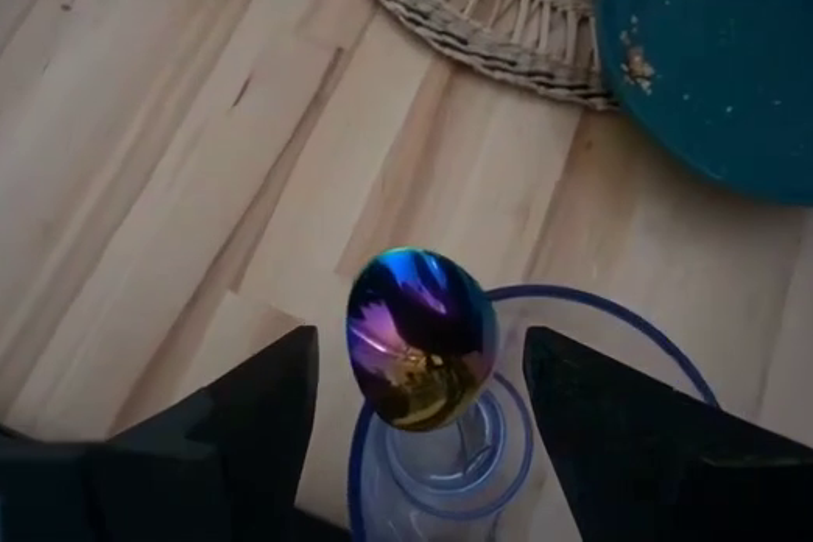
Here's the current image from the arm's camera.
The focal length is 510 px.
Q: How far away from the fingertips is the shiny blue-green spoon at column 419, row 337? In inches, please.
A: Roughly 0.2 in.
